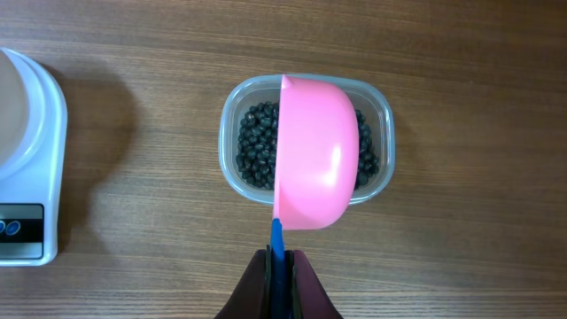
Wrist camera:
I'm about to grab the pink scoop. How wide is it? Use millimeters. No need to be exact. Use a full sentence.
=> The estimated width of the pink scoop is 31 mm.
wondering how long the pink scoop is
Use millimeters. No need to be exact. Use a full sentence.
=> Along its longest axis, the pink scoop measures 59 mm.
Give an estimate of the distance between the bowl near [257, 89] and the scale near [32, 160]. Use millimeters. No need to be exact. Use a full sentence.
=> The estimated distance from the scale near [32, 160] to the bowl near [257, 89] is 236 mm.
